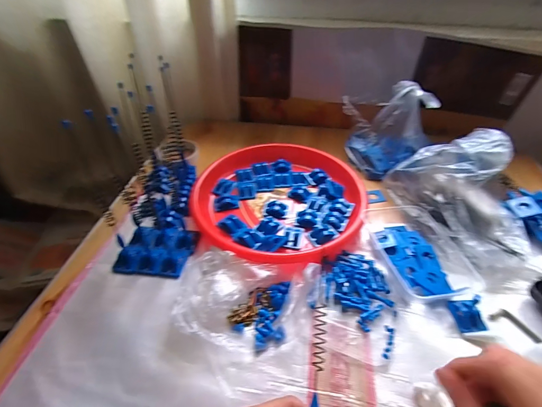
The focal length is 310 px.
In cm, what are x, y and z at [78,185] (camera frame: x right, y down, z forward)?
(-62.8, -6.0, 102.6)

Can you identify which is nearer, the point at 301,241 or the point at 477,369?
the point at 477,369

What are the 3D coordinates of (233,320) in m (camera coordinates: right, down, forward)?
(-0.047, 0.148, 0.393)

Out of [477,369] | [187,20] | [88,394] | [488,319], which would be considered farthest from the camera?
[187,20]

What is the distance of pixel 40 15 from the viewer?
765mm

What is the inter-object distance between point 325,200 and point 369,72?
0.343 metres

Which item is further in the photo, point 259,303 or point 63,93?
point 63,93

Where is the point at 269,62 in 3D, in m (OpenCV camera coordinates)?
(-0.002, -0.339, 0.744)

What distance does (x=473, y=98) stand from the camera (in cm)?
69.8

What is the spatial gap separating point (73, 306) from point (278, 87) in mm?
628

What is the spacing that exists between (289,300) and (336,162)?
0.994 feet

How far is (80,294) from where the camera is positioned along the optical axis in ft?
1.407

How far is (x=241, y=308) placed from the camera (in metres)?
0.403

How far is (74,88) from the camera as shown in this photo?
0.884m

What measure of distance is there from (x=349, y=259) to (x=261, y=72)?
0.527m

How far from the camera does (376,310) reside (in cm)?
39.8

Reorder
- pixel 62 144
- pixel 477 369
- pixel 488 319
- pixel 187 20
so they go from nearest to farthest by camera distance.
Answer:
1. pixel 477 369
2. pixel 488 319
3. pixel 187 20
4. pixel 62 144

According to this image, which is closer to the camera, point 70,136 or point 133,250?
point 133,250

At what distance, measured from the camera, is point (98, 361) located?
1.196 ft

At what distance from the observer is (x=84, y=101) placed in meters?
0.911

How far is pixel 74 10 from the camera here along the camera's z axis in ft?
2.185

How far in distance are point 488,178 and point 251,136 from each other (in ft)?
1.704

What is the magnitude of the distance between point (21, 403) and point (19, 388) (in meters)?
0.018
